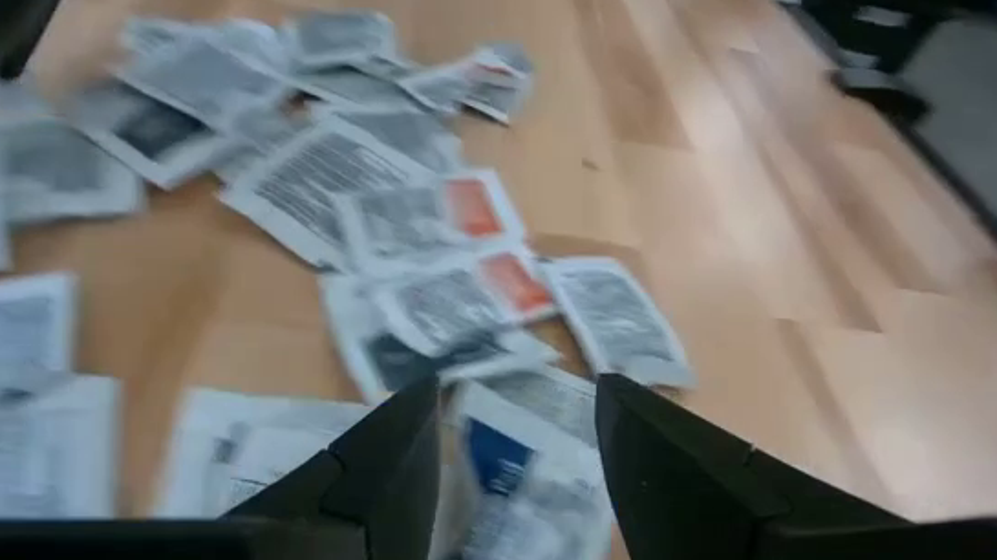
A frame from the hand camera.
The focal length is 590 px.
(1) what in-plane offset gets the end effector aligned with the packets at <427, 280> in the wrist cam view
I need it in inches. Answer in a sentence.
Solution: Depth aside, aligning with the packets at <427, 280> needs a move of 0.9 in to the left and 0.1 in up.
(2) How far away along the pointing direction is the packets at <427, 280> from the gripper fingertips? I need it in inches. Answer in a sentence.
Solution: The approach depth from the fingertips to the packets at <427, 280> is about 2.6 in.
